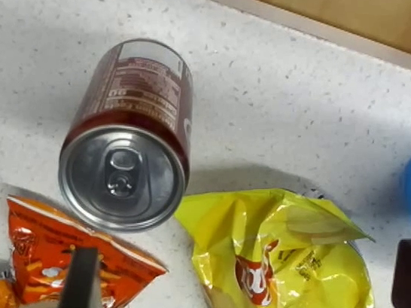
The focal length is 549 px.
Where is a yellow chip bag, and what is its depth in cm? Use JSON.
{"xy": [283, 270], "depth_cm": 34.5}
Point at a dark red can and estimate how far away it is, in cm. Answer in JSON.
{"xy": [140, 104], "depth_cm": 23.0}
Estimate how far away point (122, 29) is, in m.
0.299
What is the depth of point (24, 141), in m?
0.345
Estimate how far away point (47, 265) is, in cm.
34.5
